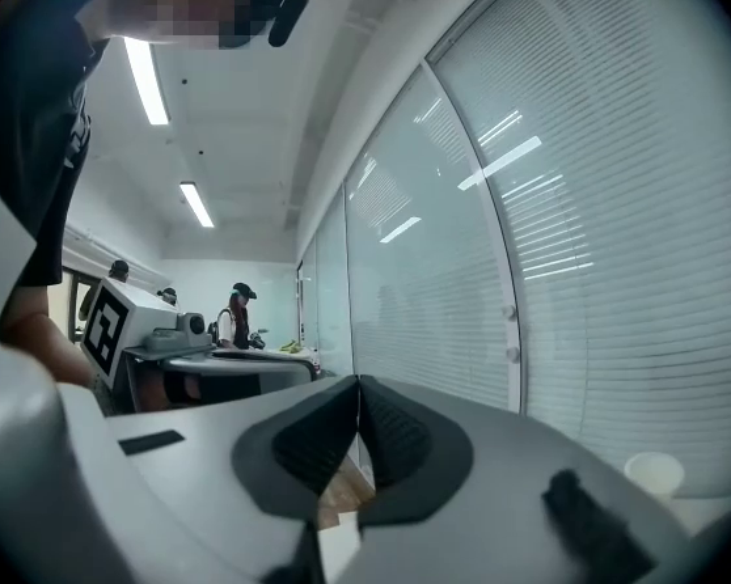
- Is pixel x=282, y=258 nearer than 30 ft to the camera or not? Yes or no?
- yes
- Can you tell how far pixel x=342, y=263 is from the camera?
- roughly 5.2 ft
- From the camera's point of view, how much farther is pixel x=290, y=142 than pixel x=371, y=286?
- roughly 2.9 ft
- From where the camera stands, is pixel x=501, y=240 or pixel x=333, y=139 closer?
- pixel x=501, y=240
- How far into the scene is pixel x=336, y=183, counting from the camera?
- roughly 5.7 ft
